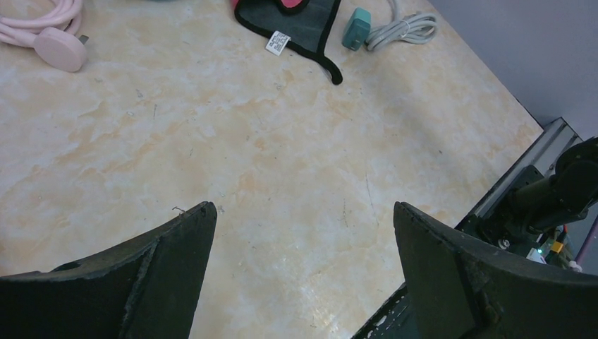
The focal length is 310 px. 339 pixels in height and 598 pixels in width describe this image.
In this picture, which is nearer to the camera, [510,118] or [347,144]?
[347,144]

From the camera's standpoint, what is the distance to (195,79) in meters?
0.335

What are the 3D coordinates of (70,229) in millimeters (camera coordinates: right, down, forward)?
(-182, 46, 235)

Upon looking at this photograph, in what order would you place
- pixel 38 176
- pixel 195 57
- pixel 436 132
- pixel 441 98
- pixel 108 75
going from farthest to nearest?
pixel 441 98, pixel 436 132, pixel 195 57, pixel 108 75, pixel 38 176

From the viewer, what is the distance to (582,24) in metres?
0.531

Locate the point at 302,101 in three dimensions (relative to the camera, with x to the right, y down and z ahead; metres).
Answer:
(-0.001, -0.085, 0.380)

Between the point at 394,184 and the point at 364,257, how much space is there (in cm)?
10.5

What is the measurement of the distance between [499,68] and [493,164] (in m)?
0.305

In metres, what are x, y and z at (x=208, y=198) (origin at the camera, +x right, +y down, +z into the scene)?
(-0.089, 0.027, 0.285)

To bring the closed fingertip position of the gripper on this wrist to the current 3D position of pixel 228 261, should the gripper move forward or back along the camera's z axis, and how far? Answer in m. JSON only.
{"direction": "forward", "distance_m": 0.118}

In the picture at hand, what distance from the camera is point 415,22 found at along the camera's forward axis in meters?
0.496

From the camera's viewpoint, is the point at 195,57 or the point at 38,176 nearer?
the point at 38,176

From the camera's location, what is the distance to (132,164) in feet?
0.894

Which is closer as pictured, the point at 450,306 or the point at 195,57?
the point at 450,306

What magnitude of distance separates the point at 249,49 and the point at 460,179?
335mm

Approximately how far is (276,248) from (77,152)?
7.64 inches

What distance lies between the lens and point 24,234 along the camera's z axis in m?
0.223

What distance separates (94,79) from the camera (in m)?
0.294

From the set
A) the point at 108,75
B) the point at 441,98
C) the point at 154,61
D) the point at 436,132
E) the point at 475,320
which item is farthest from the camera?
the point at 441,98

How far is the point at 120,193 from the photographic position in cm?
25.9

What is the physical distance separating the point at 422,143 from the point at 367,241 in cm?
18.0

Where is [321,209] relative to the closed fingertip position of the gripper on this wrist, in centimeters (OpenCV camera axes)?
(1.9, 2.3, 17.5)

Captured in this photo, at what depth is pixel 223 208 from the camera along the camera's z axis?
0.286 m

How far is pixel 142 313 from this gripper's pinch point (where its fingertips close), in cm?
8.2

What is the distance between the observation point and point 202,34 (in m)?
0.367

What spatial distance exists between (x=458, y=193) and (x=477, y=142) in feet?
0.392

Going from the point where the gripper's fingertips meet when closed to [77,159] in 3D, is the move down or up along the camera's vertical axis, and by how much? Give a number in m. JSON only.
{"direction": "up", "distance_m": 0.028}
